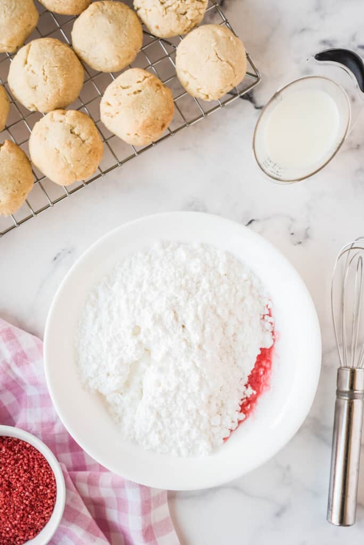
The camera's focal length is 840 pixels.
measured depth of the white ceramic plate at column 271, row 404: 569 millimeters
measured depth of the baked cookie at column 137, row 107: 543 millimeters
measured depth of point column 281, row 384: 569 millimeters
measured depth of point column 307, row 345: 559 millimeters
